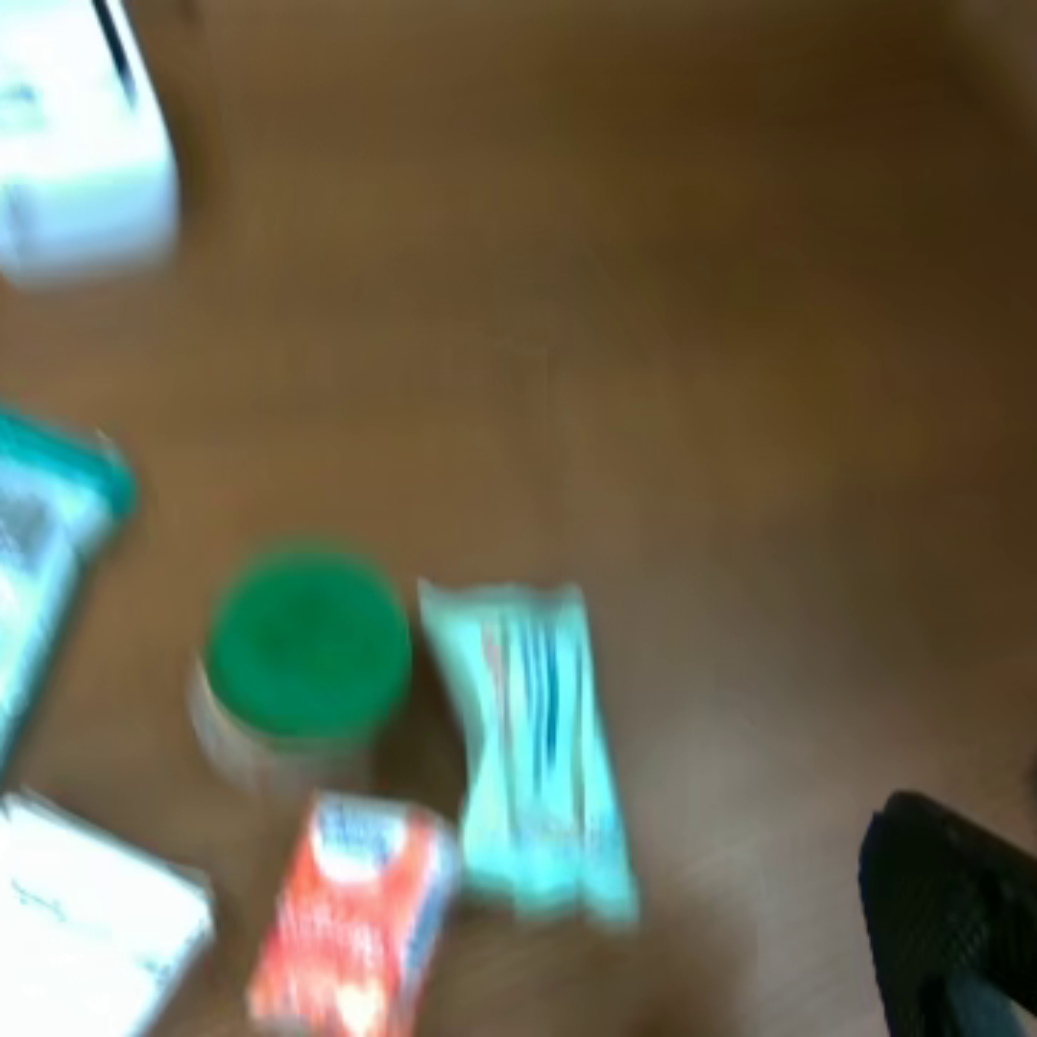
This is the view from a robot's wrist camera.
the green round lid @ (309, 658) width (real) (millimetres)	65
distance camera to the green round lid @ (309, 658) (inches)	11.8
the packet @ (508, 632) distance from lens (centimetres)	37.1
